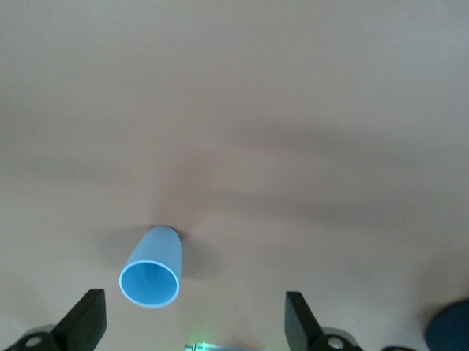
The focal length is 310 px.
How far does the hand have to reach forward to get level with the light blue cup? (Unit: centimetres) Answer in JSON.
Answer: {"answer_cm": 27.3}
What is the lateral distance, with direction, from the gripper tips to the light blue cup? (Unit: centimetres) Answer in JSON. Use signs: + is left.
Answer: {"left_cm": 8.6}
